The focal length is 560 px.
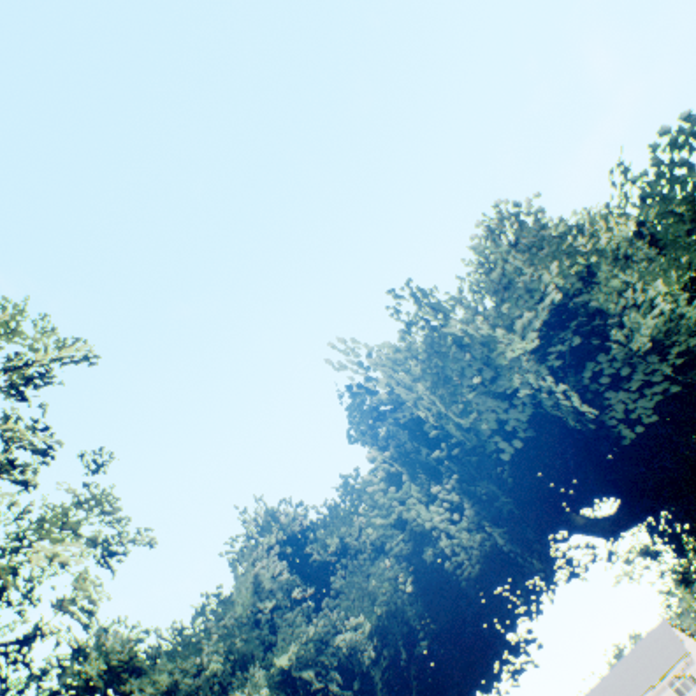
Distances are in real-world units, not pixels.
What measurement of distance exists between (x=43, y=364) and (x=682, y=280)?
19352 millimetres

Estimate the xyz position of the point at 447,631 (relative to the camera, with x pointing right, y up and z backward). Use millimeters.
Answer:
(6714, -19156, -35697)

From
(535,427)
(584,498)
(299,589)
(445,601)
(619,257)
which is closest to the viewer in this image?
(535,427)

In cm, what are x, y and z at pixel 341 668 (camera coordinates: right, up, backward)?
(-38, -2247, -3659)

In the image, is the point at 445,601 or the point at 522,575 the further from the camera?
the point at 445,601

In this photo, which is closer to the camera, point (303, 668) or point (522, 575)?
point (522, 575)

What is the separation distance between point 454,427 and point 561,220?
19.0m

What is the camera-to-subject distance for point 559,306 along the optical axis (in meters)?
18.4

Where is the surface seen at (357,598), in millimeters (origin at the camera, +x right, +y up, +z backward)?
(615, -15061, -31895)

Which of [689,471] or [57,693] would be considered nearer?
[57,693]

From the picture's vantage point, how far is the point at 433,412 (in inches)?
689

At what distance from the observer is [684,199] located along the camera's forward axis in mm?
21231

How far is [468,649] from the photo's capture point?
36310mm

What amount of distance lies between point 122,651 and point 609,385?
95.3ft

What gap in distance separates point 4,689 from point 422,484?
17943 millimetres

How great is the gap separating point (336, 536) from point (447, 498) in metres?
20.7

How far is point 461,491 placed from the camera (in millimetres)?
22747

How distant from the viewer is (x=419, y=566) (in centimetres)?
3528

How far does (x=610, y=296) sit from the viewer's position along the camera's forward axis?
20.4 meters

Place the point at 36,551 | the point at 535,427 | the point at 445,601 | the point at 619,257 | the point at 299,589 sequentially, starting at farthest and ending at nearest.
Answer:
the point at 299,589 → the point at 445,601 → the point at 619,257 → the point at 535,427 → the point at 36,551

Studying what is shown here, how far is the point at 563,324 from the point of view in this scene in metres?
19.1

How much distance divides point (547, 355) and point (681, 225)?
720 centimetres

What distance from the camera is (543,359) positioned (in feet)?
61.9
